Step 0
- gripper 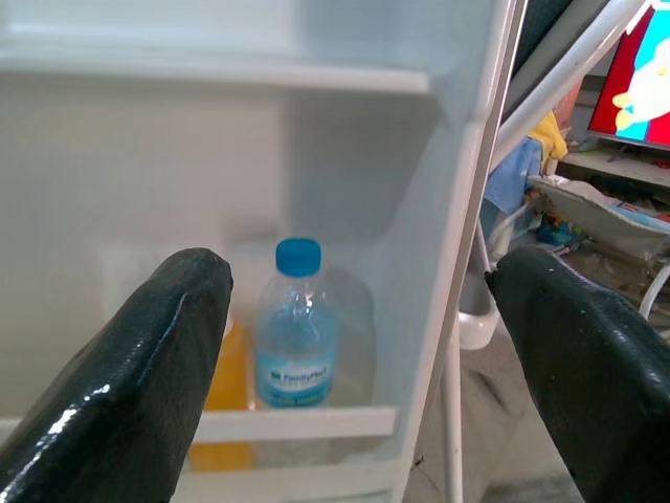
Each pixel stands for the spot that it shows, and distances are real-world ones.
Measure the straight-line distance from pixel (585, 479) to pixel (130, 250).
29.5 centimetres
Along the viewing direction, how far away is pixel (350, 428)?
28.7 centimetres
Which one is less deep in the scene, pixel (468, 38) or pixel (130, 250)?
pixel (468, 38)
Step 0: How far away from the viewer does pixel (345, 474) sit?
30.1 centimetres
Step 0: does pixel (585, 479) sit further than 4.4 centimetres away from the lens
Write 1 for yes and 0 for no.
1
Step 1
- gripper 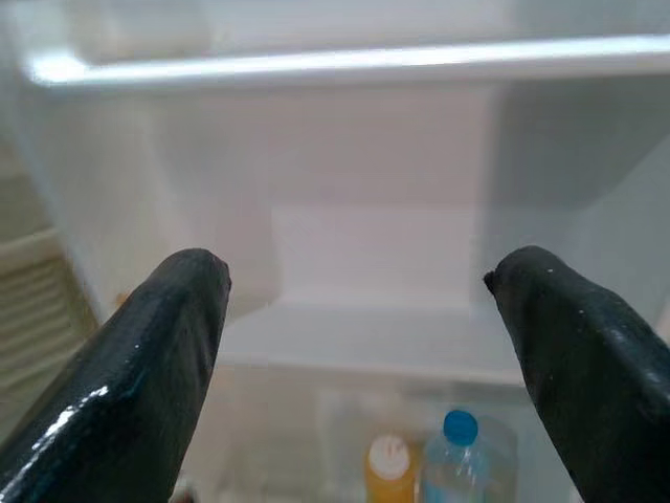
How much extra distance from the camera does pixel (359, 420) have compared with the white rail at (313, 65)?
20.9 centimetres
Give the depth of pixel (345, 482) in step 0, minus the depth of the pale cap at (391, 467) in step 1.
-9.0 centimetres
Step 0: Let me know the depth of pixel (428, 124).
22.4 centimetres
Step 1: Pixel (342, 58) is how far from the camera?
19.4 centimetres
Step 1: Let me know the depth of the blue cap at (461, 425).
35.3 centimetres
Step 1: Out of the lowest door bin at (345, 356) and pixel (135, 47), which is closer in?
pixel (135, 47)
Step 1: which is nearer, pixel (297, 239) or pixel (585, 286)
pixel (585, 286)
